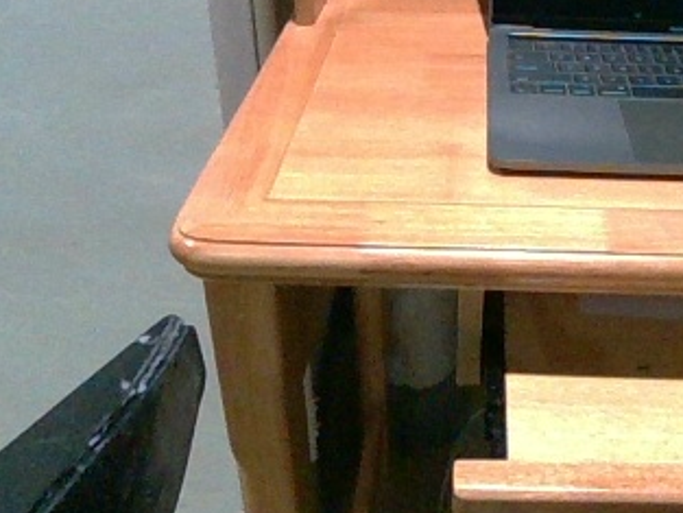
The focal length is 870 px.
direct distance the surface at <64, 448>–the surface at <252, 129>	43cm.
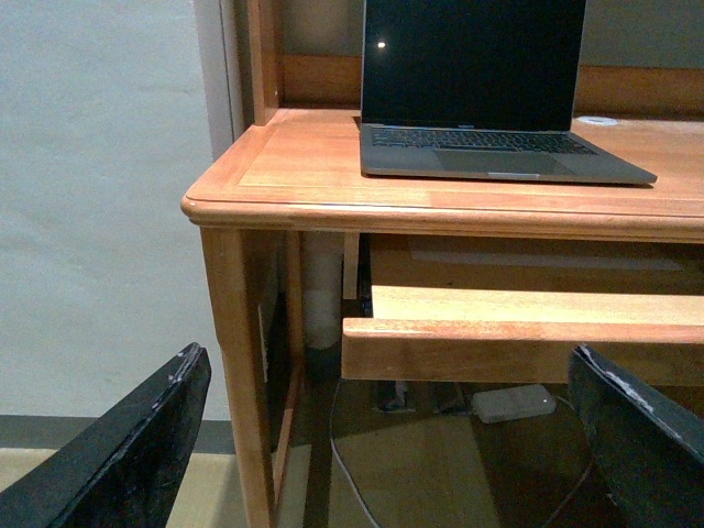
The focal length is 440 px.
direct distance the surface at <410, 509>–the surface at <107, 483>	96cm.
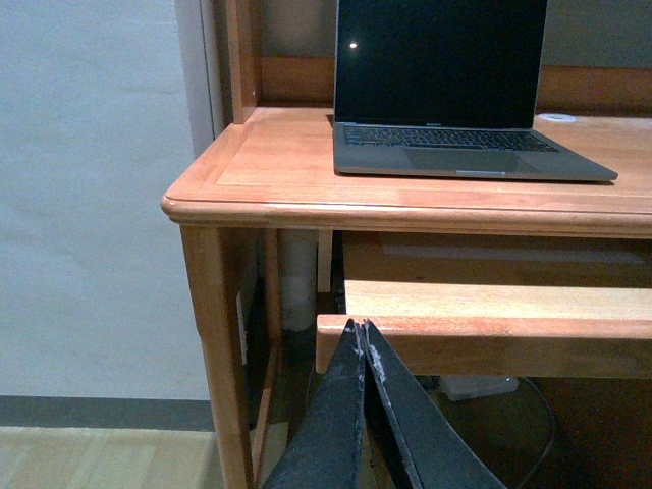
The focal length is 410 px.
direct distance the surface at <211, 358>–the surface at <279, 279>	59cm.
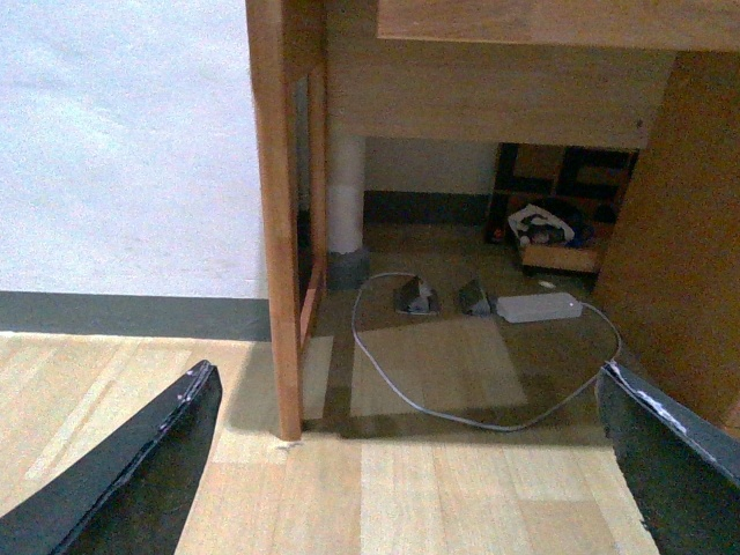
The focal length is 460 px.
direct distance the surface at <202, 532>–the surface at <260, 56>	60cm.
